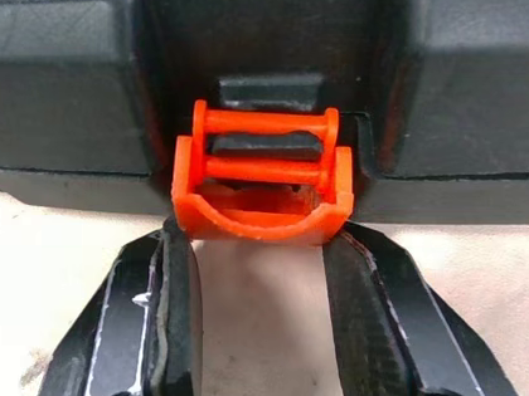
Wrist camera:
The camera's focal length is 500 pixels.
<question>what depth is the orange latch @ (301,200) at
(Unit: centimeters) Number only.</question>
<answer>8.3</answer>
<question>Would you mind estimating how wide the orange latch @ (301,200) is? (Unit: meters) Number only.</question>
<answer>0.026</answer>
